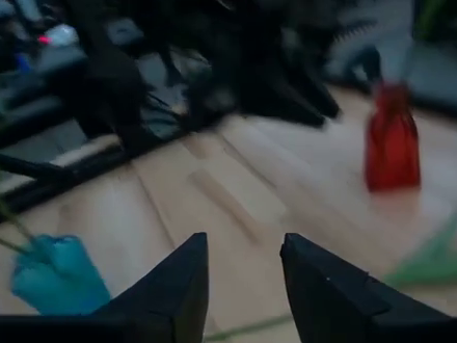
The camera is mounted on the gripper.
Prompt: Would a block dropped immediately to the image-left of the red vase at pixel <393, 173> crowd the space between the red vase at pixel <393, 173> and the teal vase at pixel <58, 284>? Format: JSON
Response: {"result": "yes"}

Prompt: To slide the red vase at pixel <393, 173> toward the teal vase at pixel <58, 284>, which way do I push it, left or right, from the camera's view? Format: JSON
Response: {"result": "left"}

